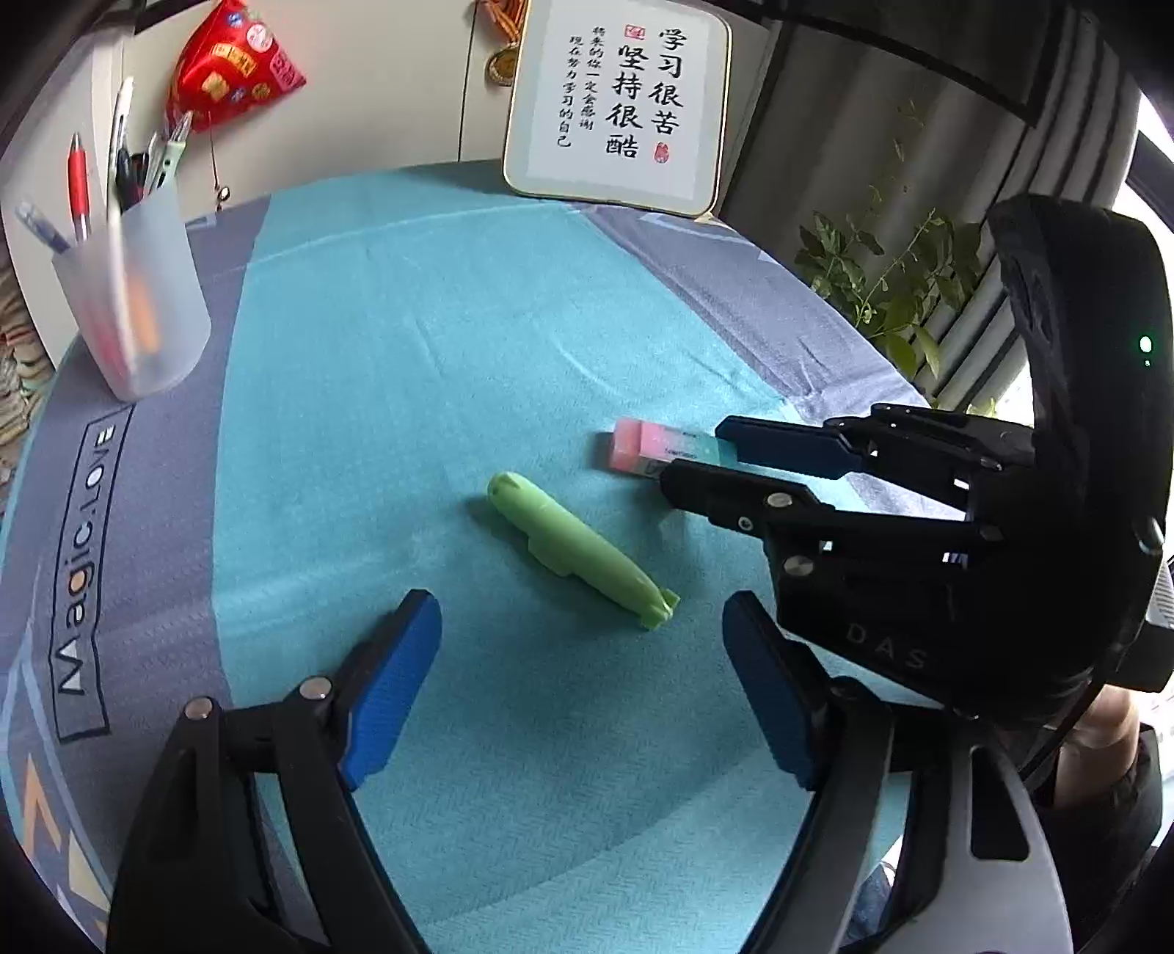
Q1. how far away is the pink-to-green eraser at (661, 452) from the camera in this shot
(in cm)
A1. ~16 centimeters

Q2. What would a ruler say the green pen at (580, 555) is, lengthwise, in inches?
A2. ~3 inches

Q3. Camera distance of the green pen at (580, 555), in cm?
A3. ~13 centimeters

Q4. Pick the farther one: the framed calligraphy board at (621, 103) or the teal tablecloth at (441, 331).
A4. the framed calligraphy board

